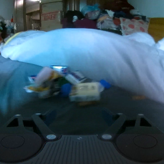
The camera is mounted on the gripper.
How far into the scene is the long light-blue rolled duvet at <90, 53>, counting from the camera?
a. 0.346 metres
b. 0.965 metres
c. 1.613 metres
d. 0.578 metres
a.
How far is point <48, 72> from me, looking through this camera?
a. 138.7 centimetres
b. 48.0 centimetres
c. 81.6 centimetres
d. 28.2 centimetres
d.
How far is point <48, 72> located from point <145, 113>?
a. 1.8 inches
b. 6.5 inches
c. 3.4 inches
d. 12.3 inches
d.
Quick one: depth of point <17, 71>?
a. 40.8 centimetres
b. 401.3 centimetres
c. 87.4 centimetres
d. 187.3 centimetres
a.
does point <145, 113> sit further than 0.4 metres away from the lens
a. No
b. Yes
a.
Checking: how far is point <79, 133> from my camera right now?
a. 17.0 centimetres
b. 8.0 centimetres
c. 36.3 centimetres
a.
